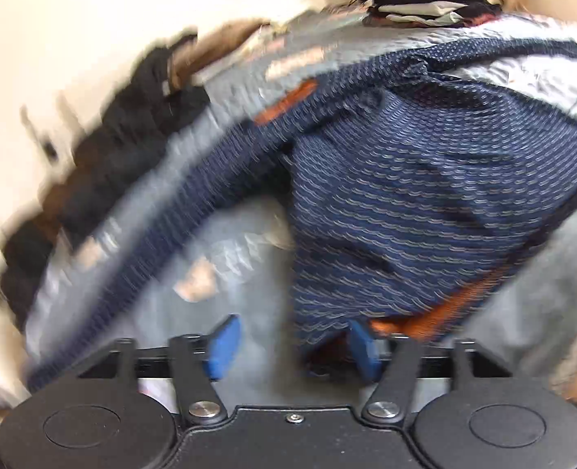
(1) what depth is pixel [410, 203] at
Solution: 25.3 cm
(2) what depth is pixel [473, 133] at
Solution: 28.4 cm
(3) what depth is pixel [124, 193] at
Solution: 59.3 cm
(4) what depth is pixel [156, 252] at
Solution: 35.5 cm
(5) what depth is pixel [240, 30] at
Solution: 128.4 cm
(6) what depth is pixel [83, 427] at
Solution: 4.2 cm
